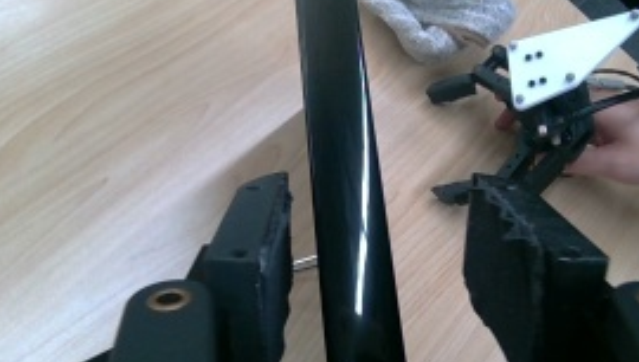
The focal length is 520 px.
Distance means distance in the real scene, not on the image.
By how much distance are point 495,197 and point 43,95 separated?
38.0 centimetres

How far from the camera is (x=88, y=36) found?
416mm

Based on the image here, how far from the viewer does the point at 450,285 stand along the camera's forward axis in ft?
1.319

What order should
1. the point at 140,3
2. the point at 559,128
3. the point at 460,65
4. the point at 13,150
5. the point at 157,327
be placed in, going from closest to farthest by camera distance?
the point at 157,327 < the point at 559,128 < the point at 13,150 < the point at 140,3 < the point at 460,65

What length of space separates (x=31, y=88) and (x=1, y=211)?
0.320ft

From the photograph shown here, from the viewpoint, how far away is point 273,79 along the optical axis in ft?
1.441

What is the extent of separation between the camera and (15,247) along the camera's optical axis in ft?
1.120

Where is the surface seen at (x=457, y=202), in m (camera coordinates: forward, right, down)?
(0.410, 0.111, 0.017)

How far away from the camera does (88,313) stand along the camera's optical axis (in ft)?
1.099

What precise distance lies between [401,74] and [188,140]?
0.202m

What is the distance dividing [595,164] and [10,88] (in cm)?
43.6

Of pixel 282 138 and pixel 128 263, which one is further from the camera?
pixel 282 138

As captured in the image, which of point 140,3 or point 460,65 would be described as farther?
point 460,65

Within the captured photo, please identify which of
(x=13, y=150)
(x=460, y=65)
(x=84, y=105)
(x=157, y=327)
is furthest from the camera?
(x=460, y=65)

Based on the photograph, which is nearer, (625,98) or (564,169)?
(625,98)

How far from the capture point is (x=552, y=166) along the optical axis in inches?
14.64

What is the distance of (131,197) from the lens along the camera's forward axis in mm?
372

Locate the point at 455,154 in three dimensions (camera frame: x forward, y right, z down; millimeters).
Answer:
(452, 120, -23)

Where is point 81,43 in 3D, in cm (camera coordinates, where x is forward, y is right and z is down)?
(41.2, -18.7, -10.8)

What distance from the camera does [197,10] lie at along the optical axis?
1.476 feet

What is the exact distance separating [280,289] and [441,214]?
35.4cm

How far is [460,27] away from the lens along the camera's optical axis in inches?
17.38

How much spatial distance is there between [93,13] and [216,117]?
133mm
